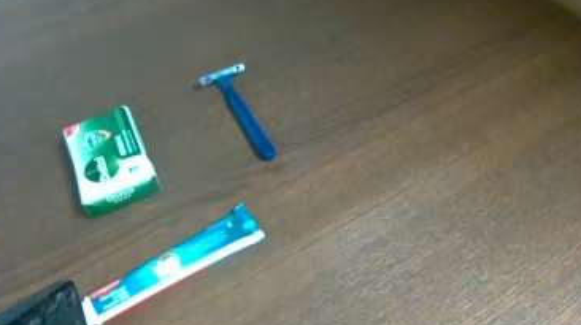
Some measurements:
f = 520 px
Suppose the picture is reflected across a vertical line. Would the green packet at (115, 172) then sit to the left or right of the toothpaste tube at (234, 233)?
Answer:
right
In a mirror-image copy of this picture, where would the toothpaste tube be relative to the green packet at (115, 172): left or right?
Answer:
left
